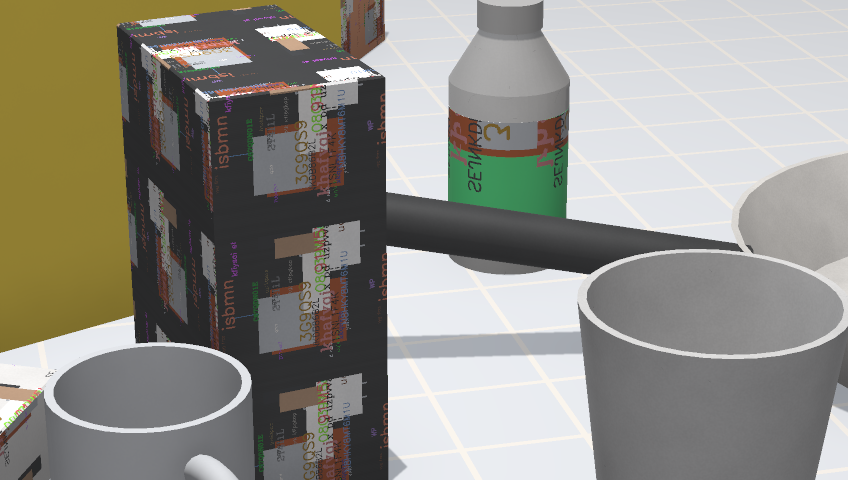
[request] Between the box at (265, 224) and the bottle at (508, 121), which is further from where the shot was taken?
[reply] bottle
[request] How far away from the viewer does the surface at (756, 473) sit in inches? Digits only.
[reply] 24.5
[request] In the actual world, the bottle at (508, 121) is how far from the surface at (843, 40) in inches? Digits only.
[reply] 17.9
[request] Please tell me the depth of the surface at (53, 410) as seen from the camera. (in inches) Digits only.
[reply] 24.4
[request] What distance separates the box at (265, 224) from the surface at (508, 163) in inches? Digits only.
[reply] 9.5
[request] Pick the farther one: the surface at (205, 254) or the surface at (799, 236).
[reply] surface at (799, 236)
[request] Which is closer: the surface at (492, 149), the surface at (843, 40)?
[reply] surface at (492, 149)
[request] How far from the camera would you say the surface at (508, 163) is in inches? Digits only.
[reply] 35.7
